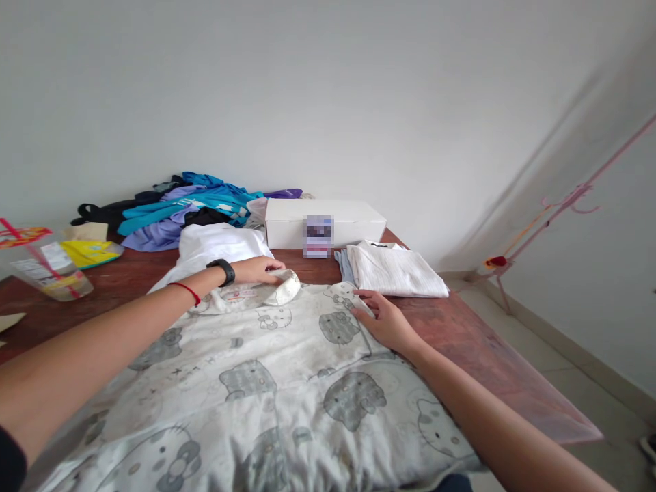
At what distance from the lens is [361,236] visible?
0.62 m

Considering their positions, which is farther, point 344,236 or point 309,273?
point 344,236

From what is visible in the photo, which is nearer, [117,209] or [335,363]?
[335,363]

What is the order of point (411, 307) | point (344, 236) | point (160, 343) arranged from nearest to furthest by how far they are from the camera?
1. point (160, 343)
2. point (411, 307)
3. point (344, 236)

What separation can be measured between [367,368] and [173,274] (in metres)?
0.44

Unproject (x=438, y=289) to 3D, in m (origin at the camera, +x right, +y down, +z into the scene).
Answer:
(0.226, 0.116, 0.451)

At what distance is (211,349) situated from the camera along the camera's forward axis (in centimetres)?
29.8

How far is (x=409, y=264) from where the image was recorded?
518 millimetres

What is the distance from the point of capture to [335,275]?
532mm

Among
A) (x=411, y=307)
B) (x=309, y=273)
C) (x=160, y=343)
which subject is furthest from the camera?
(x=309, y=273)

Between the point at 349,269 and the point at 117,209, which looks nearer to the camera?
the point at 349,269

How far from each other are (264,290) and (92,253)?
0.46 m

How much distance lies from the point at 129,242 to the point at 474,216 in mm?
1613

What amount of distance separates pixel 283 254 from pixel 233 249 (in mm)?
131

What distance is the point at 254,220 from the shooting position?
709mm

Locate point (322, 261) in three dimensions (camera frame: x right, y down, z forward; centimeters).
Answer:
(-1.6, 5.6, 57.2)

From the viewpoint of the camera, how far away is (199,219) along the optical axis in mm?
582

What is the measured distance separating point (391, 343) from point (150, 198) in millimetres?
893

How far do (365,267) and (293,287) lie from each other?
0.18 m

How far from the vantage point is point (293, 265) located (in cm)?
55.5

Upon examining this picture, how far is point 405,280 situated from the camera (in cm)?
46.1

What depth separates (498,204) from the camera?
4.129ft

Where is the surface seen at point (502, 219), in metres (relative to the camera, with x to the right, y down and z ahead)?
(1.052, -0.209, 1.336)
